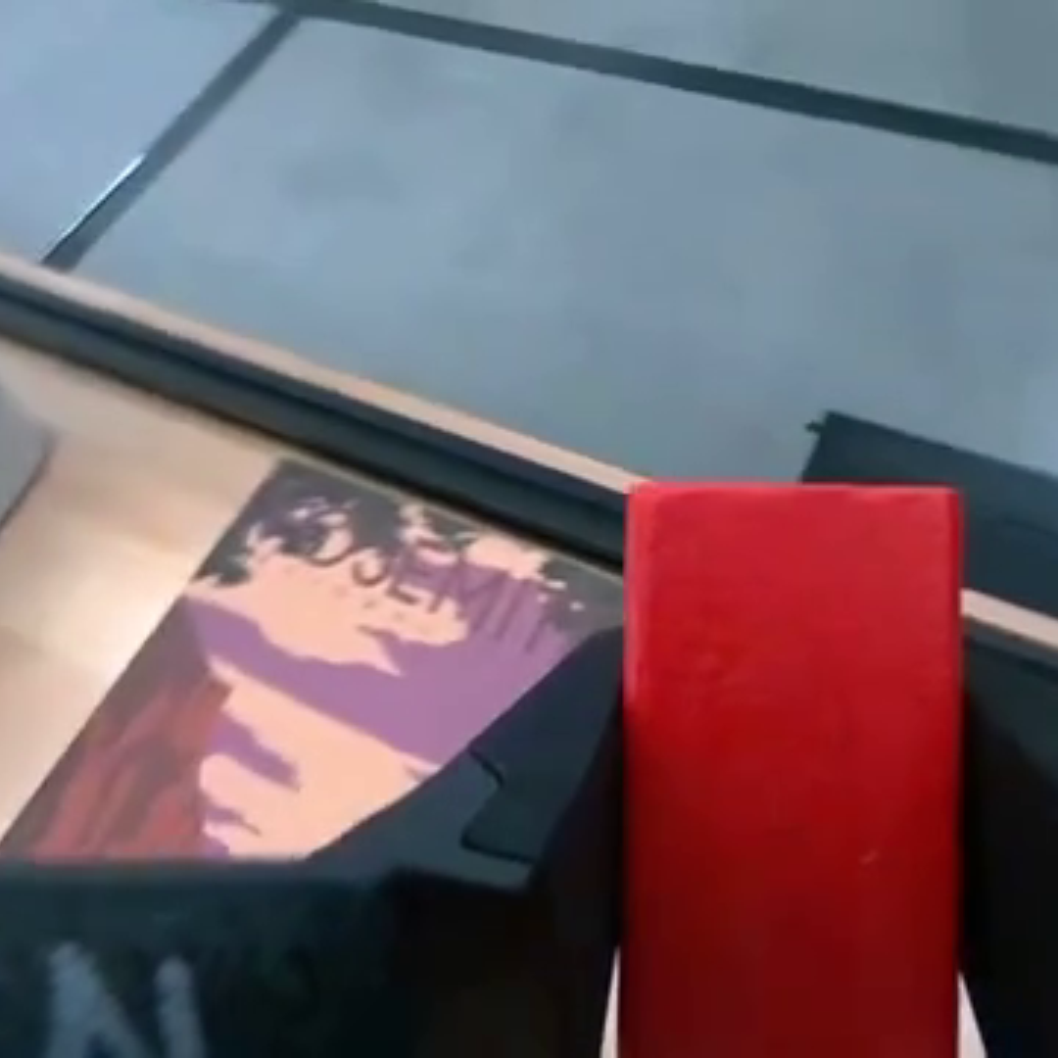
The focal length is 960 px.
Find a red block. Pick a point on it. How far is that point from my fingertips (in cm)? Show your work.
Where the fingertips would meet: at (758, 683), depth ~ 10.9 cm
Red block: at (792, 577), depth ~ 8.4 cm
Ahead = object depth - fingertip depth = 8.4 - 10.9 = -2.5 cm
Right of the fingertips ~ 0.1 cm
Down from the fingertips ~ -1.4 cm
Distance = sqrt(ahead**2 + right**2 + down**2) = sqrt((-2.5)**2 + 0.1**2 + (-1.4)**2) = 2.9 cm
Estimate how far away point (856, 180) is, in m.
1.466
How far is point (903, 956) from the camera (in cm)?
8.1
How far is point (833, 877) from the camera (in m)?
0.081
